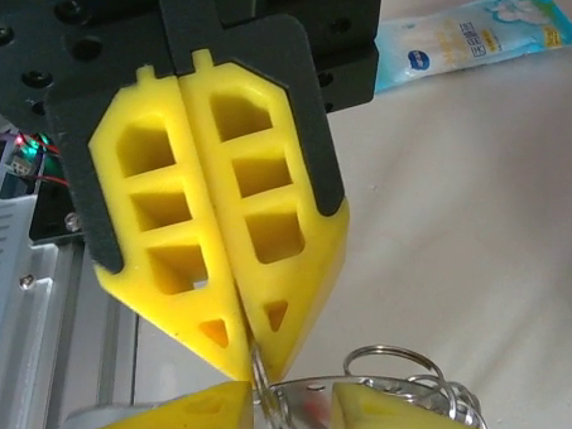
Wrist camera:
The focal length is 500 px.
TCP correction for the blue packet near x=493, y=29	Right by 0.165 m, then up by 0.036 m.
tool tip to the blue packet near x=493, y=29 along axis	0.369 m.
